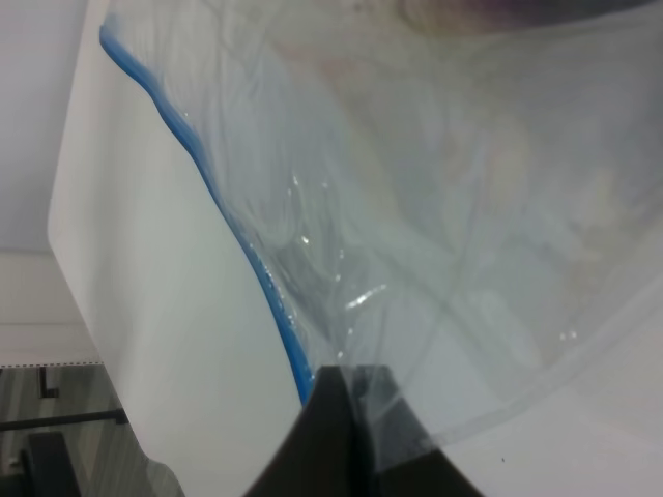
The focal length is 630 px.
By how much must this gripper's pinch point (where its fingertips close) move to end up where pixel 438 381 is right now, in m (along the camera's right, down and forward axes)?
(0.036, 0.018, 0.110)

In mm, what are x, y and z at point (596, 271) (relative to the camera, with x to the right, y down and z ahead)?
(77, 7, 187)

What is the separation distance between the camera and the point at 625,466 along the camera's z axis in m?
0.176

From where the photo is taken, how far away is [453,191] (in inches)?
9.14

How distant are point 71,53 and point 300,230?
47.1 centimetres

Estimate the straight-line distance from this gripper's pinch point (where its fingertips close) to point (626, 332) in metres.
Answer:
0.098

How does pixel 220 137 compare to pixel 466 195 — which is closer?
pixel 466 195

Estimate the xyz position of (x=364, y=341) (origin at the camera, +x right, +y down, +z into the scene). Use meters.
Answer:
(0.013, 0.038, 0.262)

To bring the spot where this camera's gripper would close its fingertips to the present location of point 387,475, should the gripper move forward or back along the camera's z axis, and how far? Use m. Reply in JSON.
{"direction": "back", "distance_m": 0.039}

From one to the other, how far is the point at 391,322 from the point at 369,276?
22 millimetres

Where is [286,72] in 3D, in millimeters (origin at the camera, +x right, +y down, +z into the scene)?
(-24, -91, 325)

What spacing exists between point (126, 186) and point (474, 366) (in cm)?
35.0

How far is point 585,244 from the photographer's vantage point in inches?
7.46

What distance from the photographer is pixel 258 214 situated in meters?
0.334

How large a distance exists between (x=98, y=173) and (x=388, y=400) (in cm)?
49.1

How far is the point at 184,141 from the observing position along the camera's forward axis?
41.1 centimetres

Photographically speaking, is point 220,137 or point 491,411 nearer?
point 491,411

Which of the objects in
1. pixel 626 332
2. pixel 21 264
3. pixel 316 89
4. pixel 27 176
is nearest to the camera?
pixel 626 332

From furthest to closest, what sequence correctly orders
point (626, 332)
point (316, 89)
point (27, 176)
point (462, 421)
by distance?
1. point (27, 176)
2. point (316, 89)
3. point (462, 421)
4. point (626, 332)

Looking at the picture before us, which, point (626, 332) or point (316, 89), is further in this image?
point (316, 89)

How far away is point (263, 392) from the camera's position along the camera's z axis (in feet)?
1.048

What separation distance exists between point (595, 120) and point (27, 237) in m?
0.741

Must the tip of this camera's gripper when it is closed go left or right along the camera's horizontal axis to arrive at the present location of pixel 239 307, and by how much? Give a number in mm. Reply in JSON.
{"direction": "left", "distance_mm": 54}

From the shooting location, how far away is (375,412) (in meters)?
0.097

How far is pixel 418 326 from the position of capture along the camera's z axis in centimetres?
24.0

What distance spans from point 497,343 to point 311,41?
178 millimetres

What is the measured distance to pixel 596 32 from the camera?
0.190m
